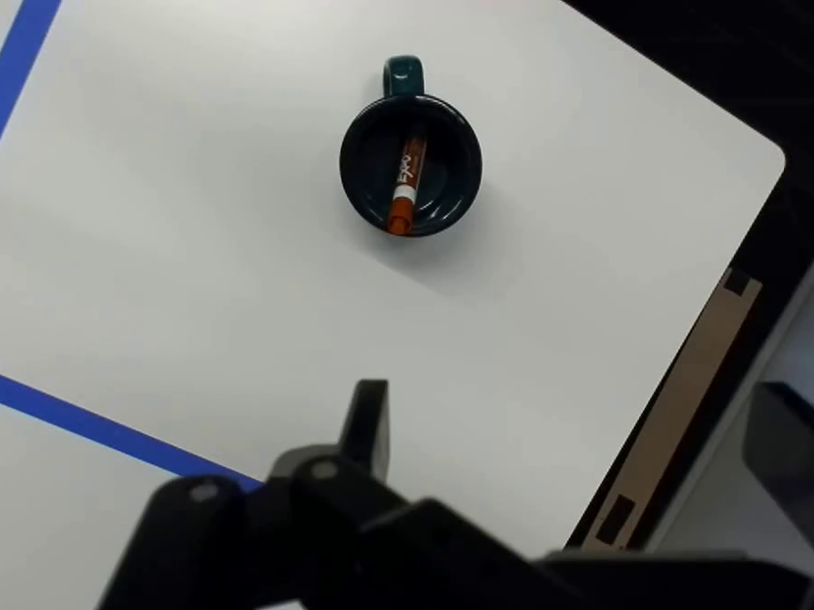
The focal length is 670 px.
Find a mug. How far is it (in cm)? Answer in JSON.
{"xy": [358, 164], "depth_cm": 50.4}
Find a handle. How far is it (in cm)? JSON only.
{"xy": [403, 76], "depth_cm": 48.5}
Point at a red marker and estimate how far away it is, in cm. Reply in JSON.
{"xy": [407, 177], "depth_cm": 50.0}
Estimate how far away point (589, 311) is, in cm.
63.2
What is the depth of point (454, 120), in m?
0.484
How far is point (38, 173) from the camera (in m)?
0.530
